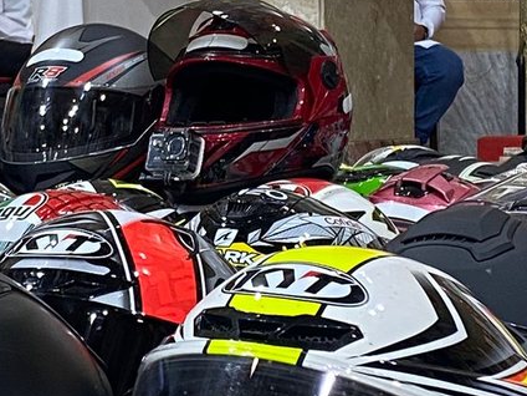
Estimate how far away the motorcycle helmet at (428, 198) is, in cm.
385.9
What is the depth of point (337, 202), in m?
3.576
